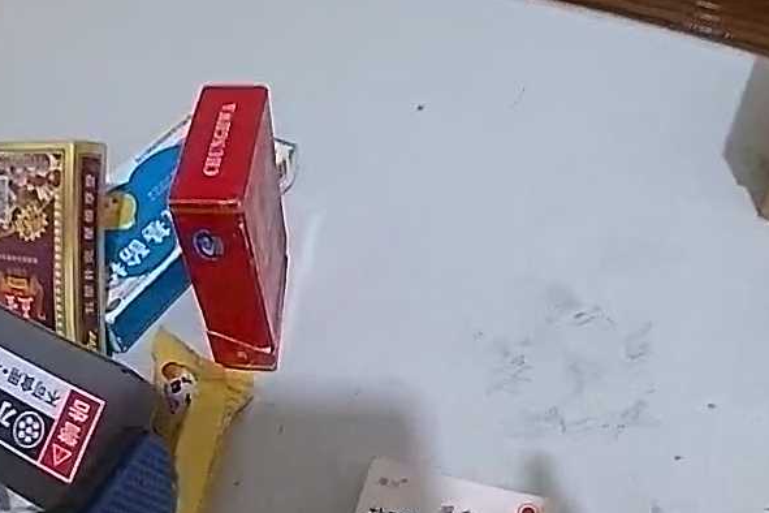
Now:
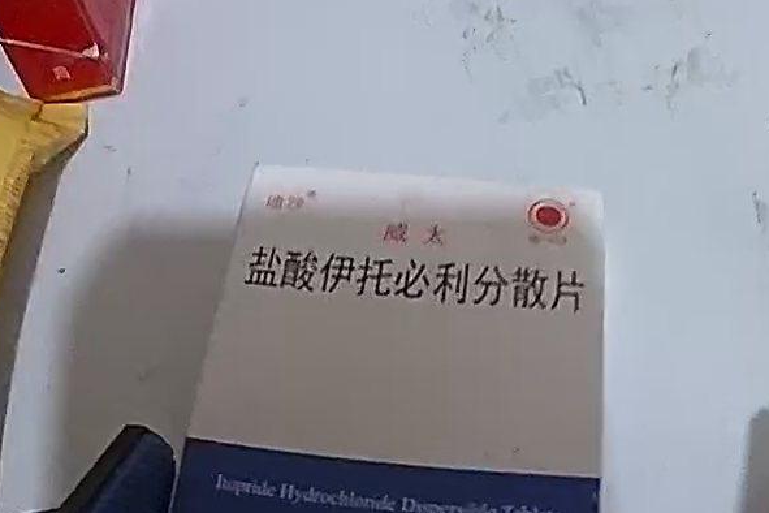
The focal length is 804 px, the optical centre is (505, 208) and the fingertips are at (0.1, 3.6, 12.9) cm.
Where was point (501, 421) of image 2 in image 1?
out of view
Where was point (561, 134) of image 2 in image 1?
[545, 451]
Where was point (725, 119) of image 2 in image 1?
[648, 451]
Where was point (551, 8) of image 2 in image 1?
[555, 360]
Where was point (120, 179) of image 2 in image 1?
[276, 430]
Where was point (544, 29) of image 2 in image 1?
[548, 376]
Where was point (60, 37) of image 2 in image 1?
[249, 338]
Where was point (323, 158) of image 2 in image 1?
[407, 451]
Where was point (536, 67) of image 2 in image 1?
[538, 403]
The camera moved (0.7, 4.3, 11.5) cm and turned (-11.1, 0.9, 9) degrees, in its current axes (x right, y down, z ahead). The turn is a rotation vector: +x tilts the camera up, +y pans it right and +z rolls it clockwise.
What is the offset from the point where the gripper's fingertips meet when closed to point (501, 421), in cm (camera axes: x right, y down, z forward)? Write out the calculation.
In image 1: out of view, so can't triangulate
Depth ≈ 10.8 cm
Right of the camera = (x − centre x) × depth ÷ focal length = (501 − 505) × 10.8 ÷ 804 = -0.1 cm
Down from the camera = (y − centre y) × depth ÷ focal length = (421 − 208) × 10.8 ÷ 804 = 2.9 cm
From the fingertips = (right, down, depth) − fingertips = (-0.1, 2.9, 10.8) − (0.1, 3.6, 12.9) = (-0.2, -0.7, -2.1) cm
Is that point where the fingertips would close? maybe
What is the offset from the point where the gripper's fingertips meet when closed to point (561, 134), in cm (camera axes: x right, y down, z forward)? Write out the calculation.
In image 1: (545, 451)
Lens distortion: too large to triangulate
Depth ≈ 16.4 cm
Right of the camera = (x − centre x) × depth ÷ focal length = (561 − 505) × 16.4 ÷ 804 = 1.1 cm
Down from the camera = (y − centre y) × depth ÷ focal length = (134 − 208) × 16.4 ÷ 804 = -1.5 cm
From the fingertips = (right, down, depth) − fingertips = (1.1, -1.5, 16.4) − (0.1, 3.6, 12.9) = (1.0, -5.1, 3.5) cm
Is that point where the fingertips would close? no
